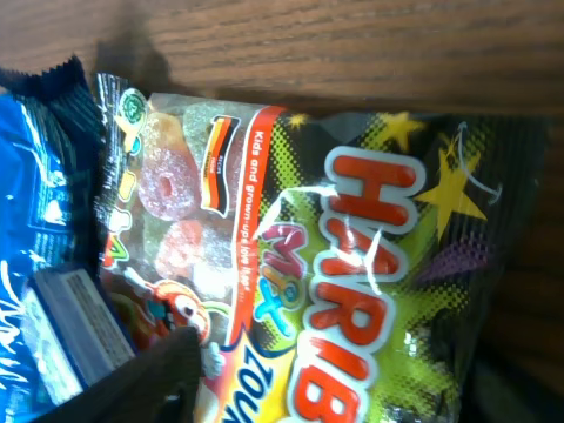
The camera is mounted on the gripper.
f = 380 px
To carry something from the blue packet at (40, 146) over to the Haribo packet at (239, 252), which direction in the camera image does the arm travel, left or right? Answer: right
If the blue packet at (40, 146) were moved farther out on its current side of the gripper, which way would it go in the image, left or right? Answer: left
